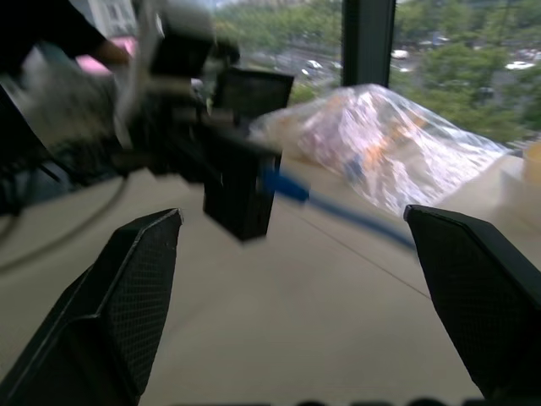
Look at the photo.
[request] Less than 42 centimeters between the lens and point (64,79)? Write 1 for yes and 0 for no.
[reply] 1
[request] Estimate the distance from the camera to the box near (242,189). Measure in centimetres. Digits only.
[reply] 17.8
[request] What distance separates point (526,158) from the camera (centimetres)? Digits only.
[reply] 37.0
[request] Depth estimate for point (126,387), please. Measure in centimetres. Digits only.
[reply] 6.5
